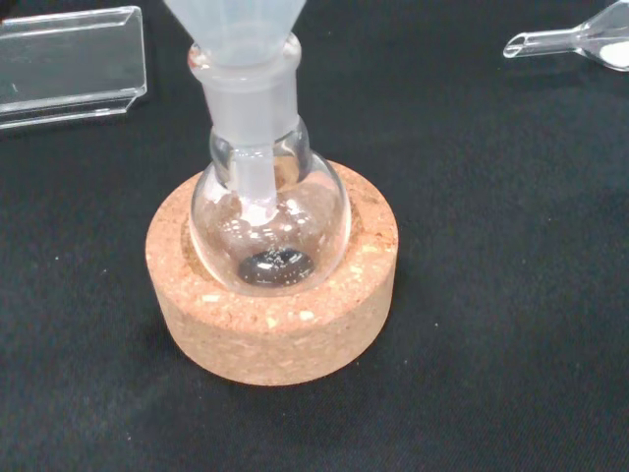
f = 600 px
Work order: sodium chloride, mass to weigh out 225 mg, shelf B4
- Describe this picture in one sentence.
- A clear round-bottom flask with a translucent funnel in its neck sits on a cork ring on a dark surface, with a clear tray and another piece of glassware partly in view behind it.
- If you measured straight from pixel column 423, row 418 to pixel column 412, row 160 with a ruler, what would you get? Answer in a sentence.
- A string stretched from pixel column 423, row 418 to pixel column 412, row 160 would measure 12.2 centimetres.
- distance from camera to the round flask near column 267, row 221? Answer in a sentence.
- The range from the camera to the round flask near column 267, row 221 is 16.8 centimetres.
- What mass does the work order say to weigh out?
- 225 mg
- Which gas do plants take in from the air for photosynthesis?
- Carbon dioxide
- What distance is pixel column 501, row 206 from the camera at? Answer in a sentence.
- Relative to the camera, pixel column 501, row 206 sits at a depth of 24.0 centimetres.
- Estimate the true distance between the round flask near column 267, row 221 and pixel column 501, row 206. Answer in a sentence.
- A string stretched from the round flask near column 267, row 221 to pixel column 501, row 206 would measure 11.4 centimetres.
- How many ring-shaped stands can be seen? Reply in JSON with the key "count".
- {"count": 1}
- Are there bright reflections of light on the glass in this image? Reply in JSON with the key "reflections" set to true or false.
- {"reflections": true}
